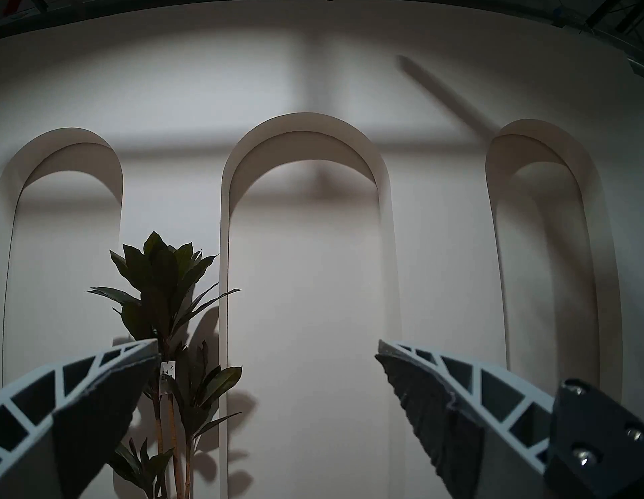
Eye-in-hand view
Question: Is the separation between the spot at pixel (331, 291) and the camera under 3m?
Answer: yep

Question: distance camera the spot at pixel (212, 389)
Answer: 1.25m

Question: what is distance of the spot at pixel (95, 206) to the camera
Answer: 1.56m

